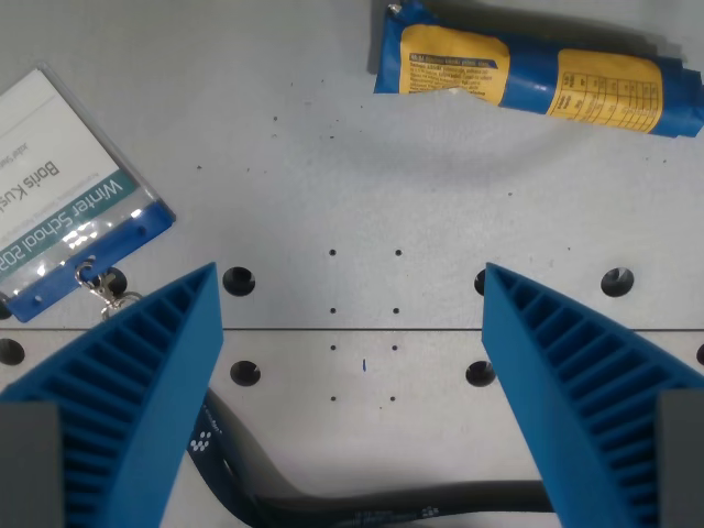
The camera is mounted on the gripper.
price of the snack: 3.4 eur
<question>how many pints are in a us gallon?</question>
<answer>there are 8 pints in a us gallon.</answer>
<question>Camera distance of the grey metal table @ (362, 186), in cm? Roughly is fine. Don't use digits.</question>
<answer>thirty-five centimetres</answer>
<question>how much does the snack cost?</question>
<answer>the snack costs 3.4 eur.</answer>
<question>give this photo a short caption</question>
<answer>items on a metal table</answer>
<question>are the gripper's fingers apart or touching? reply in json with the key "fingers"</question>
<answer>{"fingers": "apart"}</answer>
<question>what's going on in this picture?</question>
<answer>a gripper with two blue ribbed fingers is over a grey metal surface with a name badge on a dark lanyard and a blue and yellow wrapped package lying on it.</answer>
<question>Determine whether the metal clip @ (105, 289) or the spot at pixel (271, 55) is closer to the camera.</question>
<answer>the spot at pixel (271, 55)</answer>
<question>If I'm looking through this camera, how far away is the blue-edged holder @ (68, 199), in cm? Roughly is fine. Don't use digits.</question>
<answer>thirty-five centimetres</answer>
